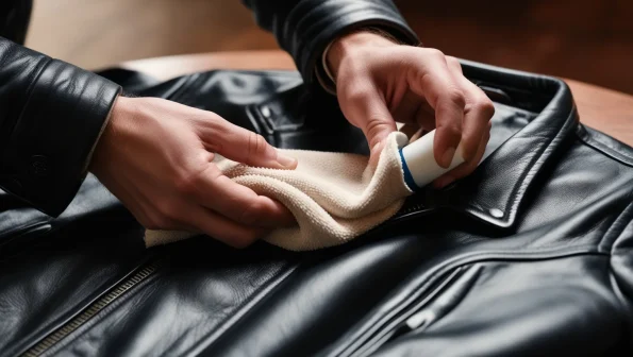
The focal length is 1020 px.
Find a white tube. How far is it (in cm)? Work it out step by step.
Pixel: (425, 160)
Opposite edges: (402, 166), (461, 153)
Size in the image = sqrt((461 - 402)^2 + (166 - 153)^2) = 60 px
True size ≈ 5.0 cm
Distance = focal length * true size / size in the image = 1020 * 5.0 / 60 = 85.0 cm
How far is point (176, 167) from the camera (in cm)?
86.2
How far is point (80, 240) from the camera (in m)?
0.909
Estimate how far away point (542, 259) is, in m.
0.802
